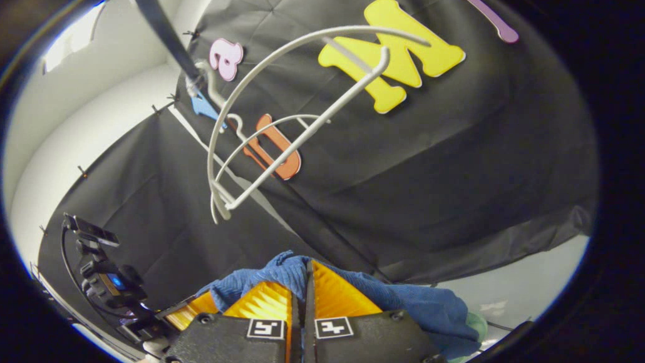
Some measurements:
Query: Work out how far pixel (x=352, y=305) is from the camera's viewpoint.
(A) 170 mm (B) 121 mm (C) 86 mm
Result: C
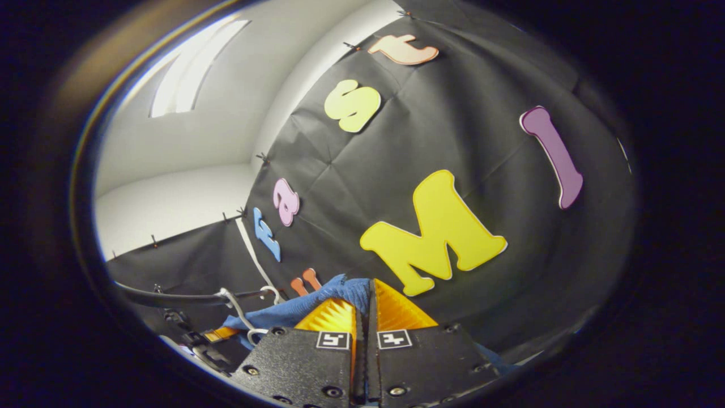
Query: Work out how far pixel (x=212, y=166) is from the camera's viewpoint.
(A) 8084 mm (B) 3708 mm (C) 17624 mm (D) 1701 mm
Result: D
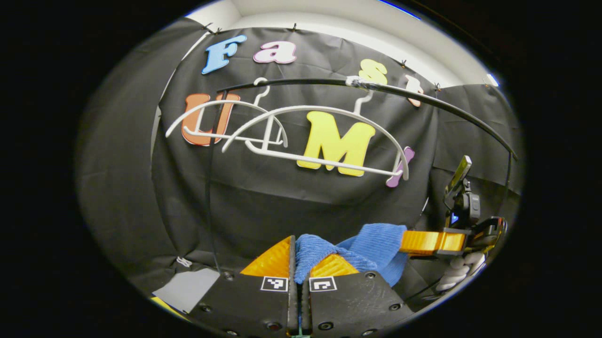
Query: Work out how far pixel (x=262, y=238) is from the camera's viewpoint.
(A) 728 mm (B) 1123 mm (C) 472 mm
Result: A
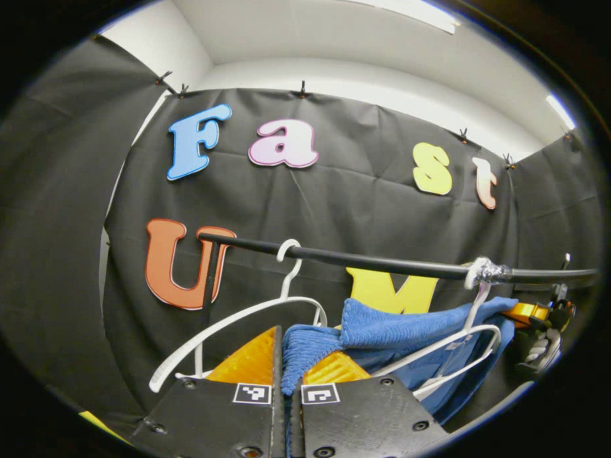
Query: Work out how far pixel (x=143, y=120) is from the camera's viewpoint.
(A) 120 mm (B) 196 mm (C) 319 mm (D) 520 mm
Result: D
